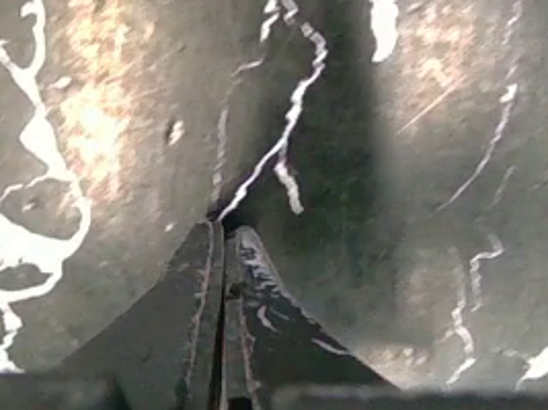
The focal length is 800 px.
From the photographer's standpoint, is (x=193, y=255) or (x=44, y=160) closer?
(x=193, y=255)

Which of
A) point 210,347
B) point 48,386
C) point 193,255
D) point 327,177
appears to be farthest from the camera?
point 327,177

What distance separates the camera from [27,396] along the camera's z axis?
34 millimetres

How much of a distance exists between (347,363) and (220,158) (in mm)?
70

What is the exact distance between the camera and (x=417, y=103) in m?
0.145

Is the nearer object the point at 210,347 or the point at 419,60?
the point at 210,347

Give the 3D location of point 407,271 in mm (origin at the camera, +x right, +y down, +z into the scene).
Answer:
(25, 12, 154)

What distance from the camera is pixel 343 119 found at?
146 mm

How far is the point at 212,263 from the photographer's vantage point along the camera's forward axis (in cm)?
12.3

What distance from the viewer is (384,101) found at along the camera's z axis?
14.5 centimetres

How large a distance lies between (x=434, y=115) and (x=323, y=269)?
0.036 m

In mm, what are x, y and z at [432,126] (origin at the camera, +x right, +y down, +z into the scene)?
(28, -14, 146)

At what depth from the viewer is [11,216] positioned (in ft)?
0.506

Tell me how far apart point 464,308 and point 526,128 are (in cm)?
3.6

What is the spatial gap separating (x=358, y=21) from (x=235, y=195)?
3.9 cm

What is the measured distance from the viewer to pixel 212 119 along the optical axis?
14.7 cm

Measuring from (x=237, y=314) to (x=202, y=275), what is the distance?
0.015m

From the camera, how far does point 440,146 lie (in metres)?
0.147

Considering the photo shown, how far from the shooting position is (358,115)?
146mm

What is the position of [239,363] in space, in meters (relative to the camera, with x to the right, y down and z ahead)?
(-0.004, 0.017, 0.087)

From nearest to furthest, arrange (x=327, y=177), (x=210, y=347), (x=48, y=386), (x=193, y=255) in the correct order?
(x=48, y=386) < (x=210, y=347) < (x=193, y=255) < (x=327, y=177)

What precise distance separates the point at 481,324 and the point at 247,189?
51 millimetres
